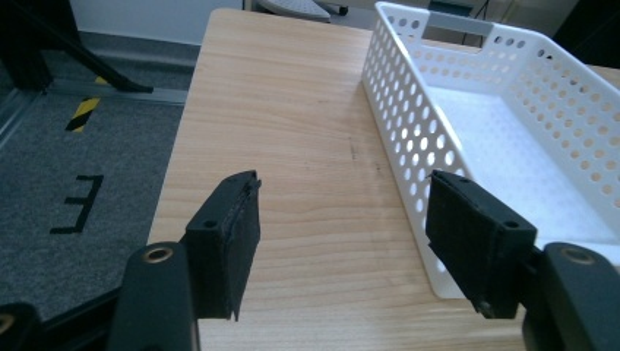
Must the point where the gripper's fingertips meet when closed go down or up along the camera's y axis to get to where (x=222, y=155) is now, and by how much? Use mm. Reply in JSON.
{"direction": "up", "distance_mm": 23}

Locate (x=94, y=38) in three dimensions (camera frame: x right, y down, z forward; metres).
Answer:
(-0.889, -0.564, 1.295)

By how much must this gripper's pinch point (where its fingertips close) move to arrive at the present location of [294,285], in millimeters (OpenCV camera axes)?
(-19, 59, 78)

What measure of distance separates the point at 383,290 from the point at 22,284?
85.7 cm

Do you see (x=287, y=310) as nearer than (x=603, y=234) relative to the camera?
Yes

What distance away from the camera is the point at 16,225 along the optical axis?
2.570 feet

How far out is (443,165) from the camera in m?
0.198

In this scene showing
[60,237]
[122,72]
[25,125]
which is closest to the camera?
[60,237]

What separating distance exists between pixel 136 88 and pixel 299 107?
111.2 centimetres

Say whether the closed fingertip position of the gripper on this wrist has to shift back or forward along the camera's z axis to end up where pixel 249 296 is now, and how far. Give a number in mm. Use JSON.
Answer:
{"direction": "forward", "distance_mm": 69}

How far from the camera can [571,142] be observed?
0.317 metres

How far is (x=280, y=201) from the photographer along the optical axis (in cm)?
23.3

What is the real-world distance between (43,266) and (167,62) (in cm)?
91.1

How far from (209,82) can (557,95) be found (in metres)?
0.366

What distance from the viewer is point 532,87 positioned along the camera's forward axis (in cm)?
36.6

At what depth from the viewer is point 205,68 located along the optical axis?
33.7 centimetres

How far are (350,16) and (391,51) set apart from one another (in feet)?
6.715

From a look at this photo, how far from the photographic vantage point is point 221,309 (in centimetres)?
7.1

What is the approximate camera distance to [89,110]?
3.622 feet

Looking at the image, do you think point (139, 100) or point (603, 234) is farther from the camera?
point (139, 100)

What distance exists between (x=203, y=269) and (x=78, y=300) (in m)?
0.831

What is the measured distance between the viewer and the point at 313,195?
0.797 ft

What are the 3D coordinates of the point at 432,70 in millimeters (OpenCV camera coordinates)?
(147, -127, 382)

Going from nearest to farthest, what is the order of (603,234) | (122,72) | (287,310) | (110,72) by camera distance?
(287,310)
(603,234)
(110,72)
(122,72)

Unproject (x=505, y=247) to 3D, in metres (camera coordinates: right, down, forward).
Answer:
(0.043, 0.016, 0.069)

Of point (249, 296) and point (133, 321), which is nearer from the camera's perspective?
point (133, 321)

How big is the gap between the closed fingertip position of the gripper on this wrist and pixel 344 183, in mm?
146
